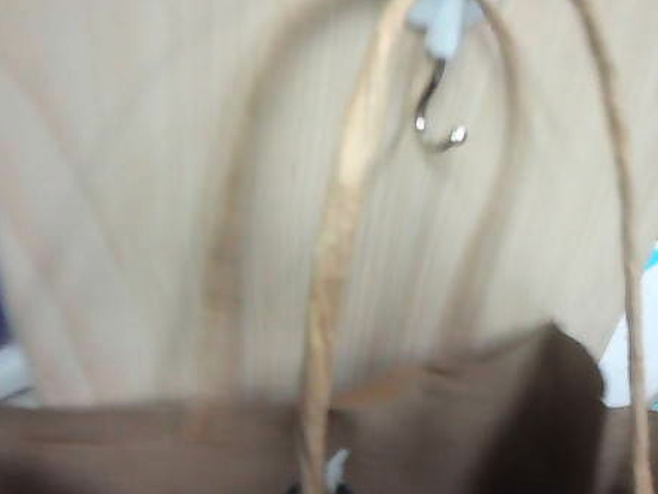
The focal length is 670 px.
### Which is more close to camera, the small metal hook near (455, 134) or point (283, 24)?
Point (283, 24).

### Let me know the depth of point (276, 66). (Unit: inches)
5.0 in.

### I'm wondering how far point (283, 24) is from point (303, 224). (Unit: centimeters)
4.9 cm.

